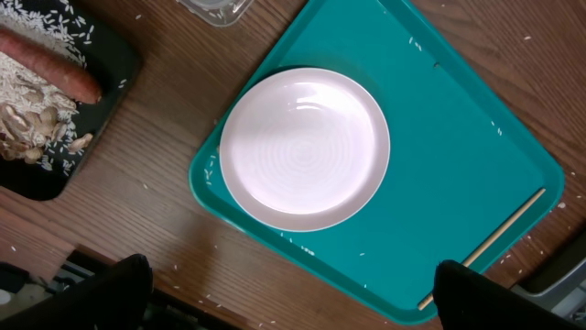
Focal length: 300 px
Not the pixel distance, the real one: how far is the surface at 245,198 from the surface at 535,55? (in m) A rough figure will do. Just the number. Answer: 0.37
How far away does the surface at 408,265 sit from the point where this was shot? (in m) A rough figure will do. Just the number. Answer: 0.42
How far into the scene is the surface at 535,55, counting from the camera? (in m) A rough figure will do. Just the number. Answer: 0.34
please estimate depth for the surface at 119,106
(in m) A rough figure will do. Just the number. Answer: 0.30
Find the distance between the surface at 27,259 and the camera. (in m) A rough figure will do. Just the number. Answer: 0.35
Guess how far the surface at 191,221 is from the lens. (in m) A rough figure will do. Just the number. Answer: 0.36
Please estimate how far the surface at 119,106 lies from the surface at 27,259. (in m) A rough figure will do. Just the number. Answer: 0.22
